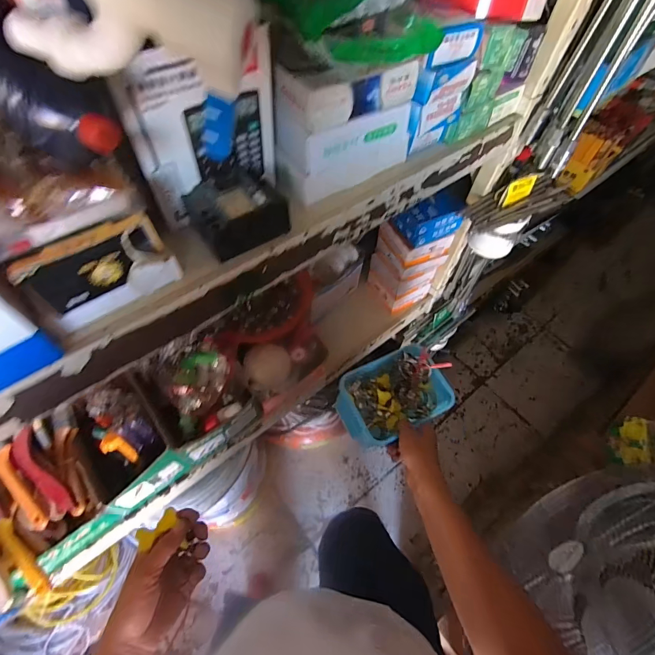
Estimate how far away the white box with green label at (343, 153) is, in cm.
37.3
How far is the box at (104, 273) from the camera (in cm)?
26.1
